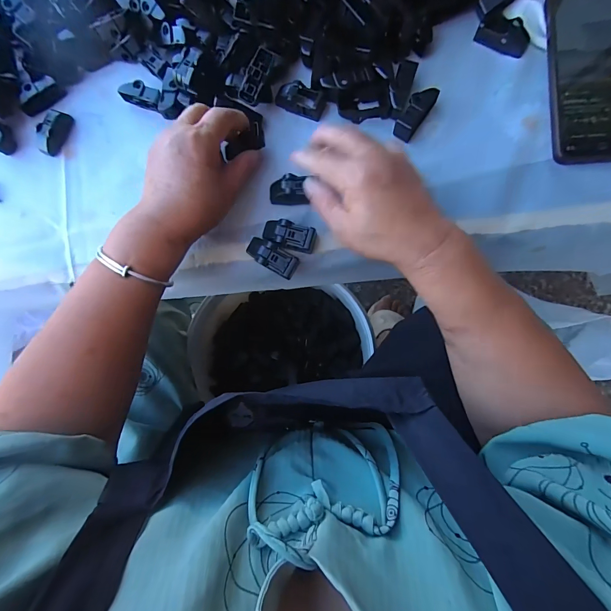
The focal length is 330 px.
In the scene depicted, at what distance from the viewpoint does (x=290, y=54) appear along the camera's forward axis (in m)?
0.334

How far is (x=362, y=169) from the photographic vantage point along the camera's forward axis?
244 mm

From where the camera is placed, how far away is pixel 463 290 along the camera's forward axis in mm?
249

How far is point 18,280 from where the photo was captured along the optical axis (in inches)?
12.59

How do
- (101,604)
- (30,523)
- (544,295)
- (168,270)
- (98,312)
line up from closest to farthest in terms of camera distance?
1. (101,604)
2. (30,523)
3. (98,312)
4. (168,270)
5. (544,295)

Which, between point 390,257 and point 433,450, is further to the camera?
point 390,257

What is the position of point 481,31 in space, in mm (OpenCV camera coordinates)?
(173, -268, 327)

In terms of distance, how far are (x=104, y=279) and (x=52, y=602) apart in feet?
0.613

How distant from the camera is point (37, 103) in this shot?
0.351 metres

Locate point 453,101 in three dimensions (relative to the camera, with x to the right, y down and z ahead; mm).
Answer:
(146, -201, 328)

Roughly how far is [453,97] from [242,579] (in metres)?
0.420

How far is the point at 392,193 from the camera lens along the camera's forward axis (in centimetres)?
24.2

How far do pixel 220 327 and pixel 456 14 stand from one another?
0.533m

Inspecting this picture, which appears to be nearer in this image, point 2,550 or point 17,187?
point 2,550

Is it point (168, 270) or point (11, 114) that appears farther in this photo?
point (11, 114)

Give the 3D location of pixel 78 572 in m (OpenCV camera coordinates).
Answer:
(-0.109, 0.128, 0.160)

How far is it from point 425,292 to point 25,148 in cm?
42.8

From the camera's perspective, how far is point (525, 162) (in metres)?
0.314

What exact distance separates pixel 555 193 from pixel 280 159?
260 millimetres

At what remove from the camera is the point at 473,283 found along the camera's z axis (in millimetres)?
245

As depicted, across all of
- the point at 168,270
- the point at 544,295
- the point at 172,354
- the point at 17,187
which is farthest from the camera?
the point at 544,295

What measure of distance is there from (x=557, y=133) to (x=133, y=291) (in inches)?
15.77

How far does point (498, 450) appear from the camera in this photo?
9.32 inches
